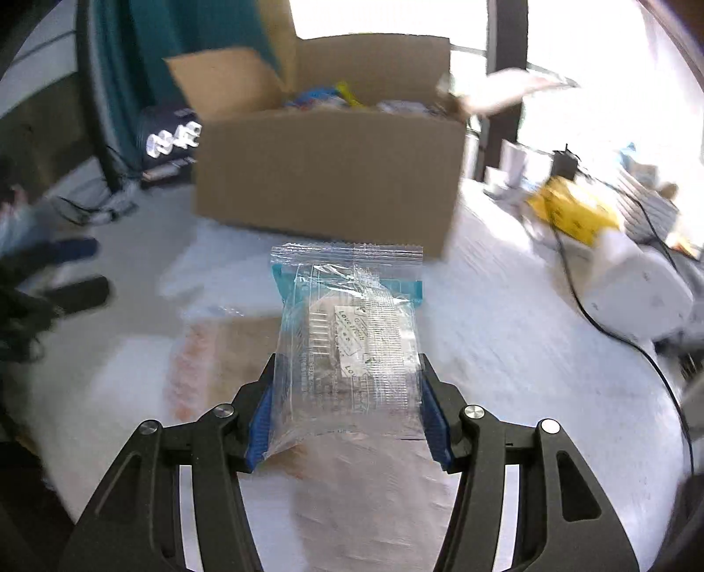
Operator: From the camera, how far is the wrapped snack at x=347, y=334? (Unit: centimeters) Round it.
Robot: 11
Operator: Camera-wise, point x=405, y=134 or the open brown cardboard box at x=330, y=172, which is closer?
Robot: point x=405, y=134
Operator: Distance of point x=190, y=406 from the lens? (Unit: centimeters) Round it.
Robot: 16
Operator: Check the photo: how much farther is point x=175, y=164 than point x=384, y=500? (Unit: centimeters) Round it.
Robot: 27
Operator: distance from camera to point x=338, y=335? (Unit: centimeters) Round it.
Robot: 11
